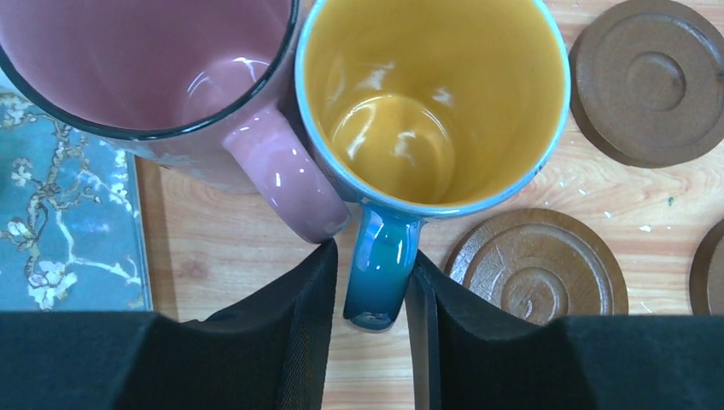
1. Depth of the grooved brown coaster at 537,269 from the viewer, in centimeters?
22 cm
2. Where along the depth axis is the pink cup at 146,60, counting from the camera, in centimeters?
17 cm
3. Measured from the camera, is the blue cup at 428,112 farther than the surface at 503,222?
no
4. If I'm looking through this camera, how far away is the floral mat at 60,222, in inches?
8 in
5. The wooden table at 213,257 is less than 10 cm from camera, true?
no
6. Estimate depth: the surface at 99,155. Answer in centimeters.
21 cm
